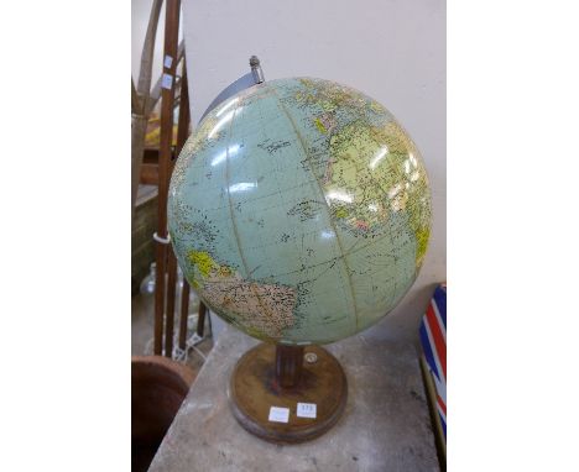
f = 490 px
1. Before I do anything, I need to know how wide the turned wooden stem seen at [288, 365] is. A rough figure will do.
about 4 cm
2. What is the Euclidean distance between the turned wooden stem seen at [288, 365] and the terrestrial globe seen at [300, 211]? A rough figure will do.
about 34 cm
3. Is the terrestrial globe seen at [300, 211] more than 21 cm wide, edge to edge? Return a boolean.
true
4. What's the distance to the wooden globe stand seen at [287, 391] from the camera position? A rough figure will do.
about 79 cm
5. To pick up the wooden globe stand seen at [287, 391], how wide is it across? A rough figure will do.
about 15 cm
